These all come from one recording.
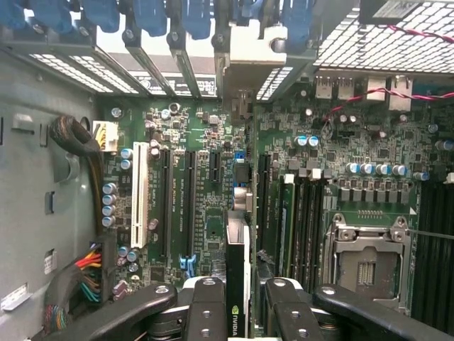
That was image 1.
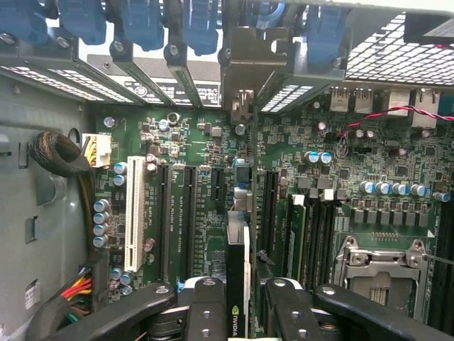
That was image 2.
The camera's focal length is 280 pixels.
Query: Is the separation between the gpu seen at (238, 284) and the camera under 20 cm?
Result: Yes
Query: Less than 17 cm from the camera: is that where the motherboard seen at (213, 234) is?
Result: No
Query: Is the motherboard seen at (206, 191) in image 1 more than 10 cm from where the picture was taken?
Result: Yes
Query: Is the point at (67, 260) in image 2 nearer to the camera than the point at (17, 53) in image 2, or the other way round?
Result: The point at (17, 53) in image 2
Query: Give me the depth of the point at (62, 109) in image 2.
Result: 17.9 cm
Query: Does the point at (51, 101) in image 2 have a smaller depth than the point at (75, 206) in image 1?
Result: Yes
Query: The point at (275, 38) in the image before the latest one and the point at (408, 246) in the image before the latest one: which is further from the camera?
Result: The point at (408, 246) in the image before the latest one
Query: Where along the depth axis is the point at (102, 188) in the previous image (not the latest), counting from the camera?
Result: 23.4 cm
